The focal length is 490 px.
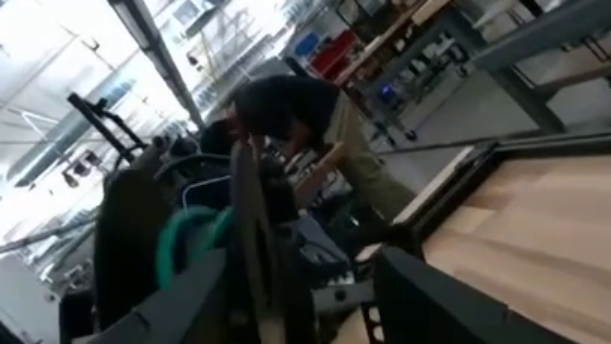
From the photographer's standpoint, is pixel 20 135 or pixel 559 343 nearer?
pixel 559 343

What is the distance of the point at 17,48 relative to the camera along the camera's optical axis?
3.368 metres

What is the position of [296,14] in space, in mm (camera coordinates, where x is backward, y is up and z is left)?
(-5254, 1682, 112)

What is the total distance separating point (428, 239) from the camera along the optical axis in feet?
2.411

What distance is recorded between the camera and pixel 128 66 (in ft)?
15.819

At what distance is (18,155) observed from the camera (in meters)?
4.507

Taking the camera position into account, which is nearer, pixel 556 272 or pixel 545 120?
pixel 556 272

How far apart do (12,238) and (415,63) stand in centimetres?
465.1

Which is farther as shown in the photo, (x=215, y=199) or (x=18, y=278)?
(x=18, y=278)

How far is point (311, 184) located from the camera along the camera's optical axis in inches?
87.76

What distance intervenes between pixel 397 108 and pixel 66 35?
3.455 meters

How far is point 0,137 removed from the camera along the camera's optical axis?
418.3 centimetres

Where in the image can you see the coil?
[186, 232]

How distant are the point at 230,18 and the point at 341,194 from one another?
9.727 ft

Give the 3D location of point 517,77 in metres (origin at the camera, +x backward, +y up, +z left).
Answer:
(-2.072, 0.383, -0.852)

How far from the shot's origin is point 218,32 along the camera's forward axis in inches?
197.44

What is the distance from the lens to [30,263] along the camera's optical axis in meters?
4.641

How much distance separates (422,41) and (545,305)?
5140 millimetres
